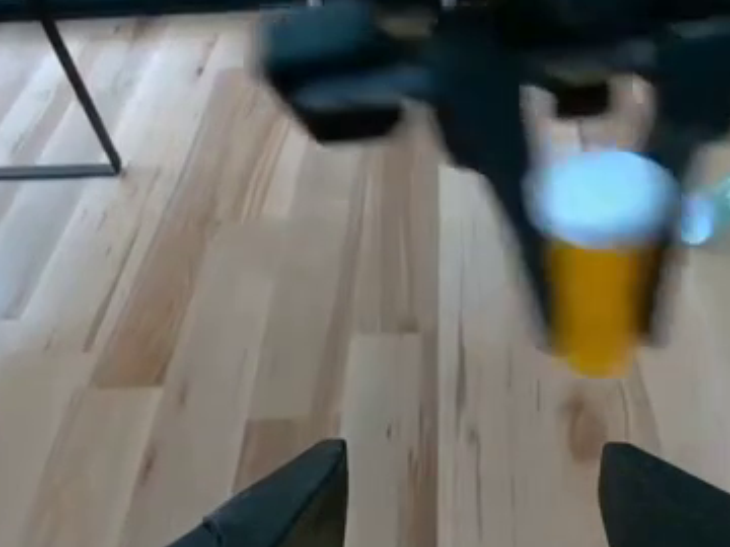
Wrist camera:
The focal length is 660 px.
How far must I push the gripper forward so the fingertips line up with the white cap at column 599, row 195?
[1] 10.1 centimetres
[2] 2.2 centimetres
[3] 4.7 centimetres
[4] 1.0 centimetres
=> 3
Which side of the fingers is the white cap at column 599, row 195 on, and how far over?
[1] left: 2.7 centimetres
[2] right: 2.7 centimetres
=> 2
